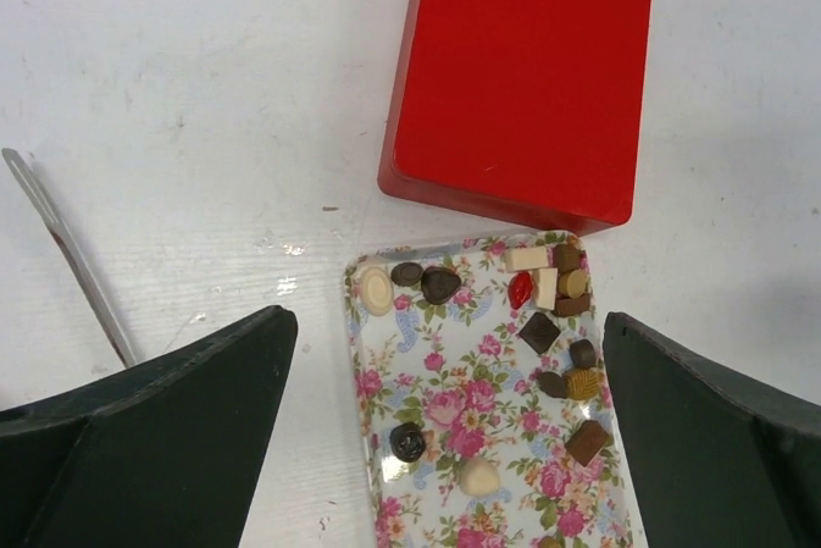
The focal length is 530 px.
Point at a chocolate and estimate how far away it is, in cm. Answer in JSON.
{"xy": [587, 441], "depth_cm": 44.6}
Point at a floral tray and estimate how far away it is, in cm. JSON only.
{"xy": [447, 367], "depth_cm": 43.0}
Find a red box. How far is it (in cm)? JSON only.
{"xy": [511, 136], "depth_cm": 40.2}
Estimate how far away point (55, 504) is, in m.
0.064
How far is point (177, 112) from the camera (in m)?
0.392
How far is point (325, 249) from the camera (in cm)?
41.5
